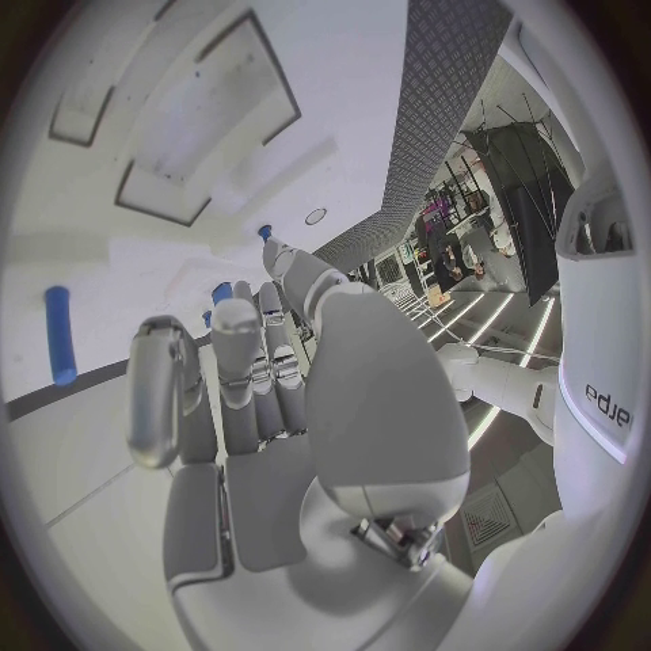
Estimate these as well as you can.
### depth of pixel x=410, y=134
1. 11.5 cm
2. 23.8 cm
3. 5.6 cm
1

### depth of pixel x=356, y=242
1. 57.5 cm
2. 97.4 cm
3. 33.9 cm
3

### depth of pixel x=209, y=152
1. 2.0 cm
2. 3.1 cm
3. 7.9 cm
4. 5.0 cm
4

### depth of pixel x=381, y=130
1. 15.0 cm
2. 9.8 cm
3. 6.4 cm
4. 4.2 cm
2

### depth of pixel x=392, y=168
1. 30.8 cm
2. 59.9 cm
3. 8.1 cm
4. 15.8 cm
4

